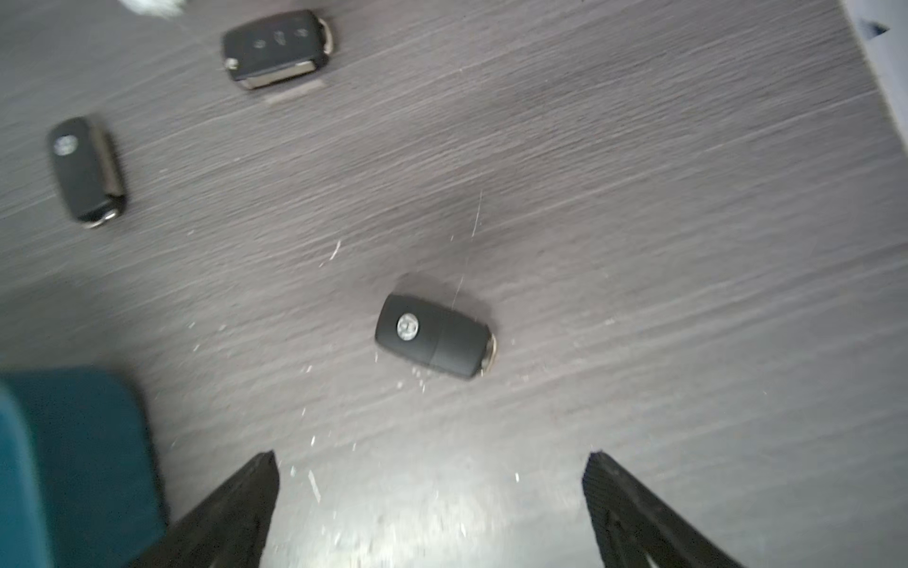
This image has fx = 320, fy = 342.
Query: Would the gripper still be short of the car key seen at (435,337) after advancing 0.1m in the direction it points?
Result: nope
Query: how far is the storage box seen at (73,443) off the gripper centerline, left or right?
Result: left by 0.196m
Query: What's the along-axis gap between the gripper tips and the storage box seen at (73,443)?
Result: 0.051m
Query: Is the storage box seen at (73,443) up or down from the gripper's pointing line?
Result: down
